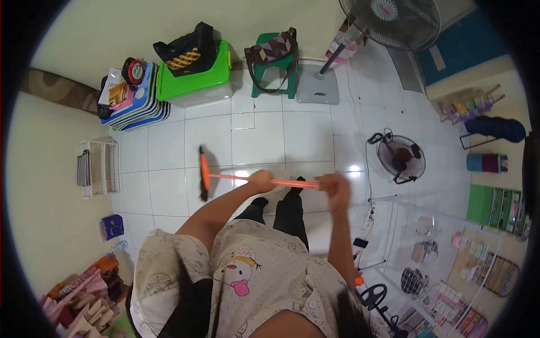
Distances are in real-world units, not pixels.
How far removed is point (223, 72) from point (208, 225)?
935mm

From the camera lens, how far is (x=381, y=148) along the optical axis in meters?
1.21

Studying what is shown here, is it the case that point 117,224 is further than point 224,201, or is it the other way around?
point 117,224

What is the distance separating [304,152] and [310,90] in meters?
0.49

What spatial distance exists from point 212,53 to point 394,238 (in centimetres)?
215.4

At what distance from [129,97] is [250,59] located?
0.87 meters

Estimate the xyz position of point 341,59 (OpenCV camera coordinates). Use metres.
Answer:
(0.615, -1.010, 1.177)

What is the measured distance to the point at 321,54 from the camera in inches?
43.66

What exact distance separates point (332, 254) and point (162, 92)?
4.159 feet

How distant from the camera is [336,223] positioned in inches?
15.25

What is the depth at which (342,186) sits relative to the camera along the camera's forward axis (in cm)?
37.8

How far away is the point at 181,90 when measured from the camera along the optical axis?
0.92 meters

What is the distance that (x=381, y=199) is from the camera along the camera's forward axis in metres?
1.31

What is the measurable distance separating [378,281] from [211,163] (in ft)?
6.92

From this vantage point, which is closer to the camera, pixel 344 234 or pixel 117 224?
pixel 344 234

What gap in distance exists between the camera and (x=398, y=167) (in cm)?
110.7

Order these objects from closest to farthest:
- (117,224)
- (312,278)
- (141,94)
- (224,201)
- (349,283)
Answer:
1. (312,278)
2. (349,283)
3. (224,201)
4. (141,94)
5. (117,224)

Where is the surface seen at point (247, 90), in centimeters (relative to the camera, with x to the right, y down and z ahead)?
(-18.2, -65.5, 123.2)

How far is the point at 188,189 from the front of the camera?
1.24 meters

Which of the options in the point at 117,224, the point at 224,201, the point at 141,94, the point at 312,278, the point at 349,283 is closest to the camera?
the point at 312,278

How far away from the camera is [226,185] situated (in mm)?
1261

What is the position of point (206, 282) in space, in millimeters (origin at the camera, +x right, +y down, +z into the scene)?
(-74, 123, 160)
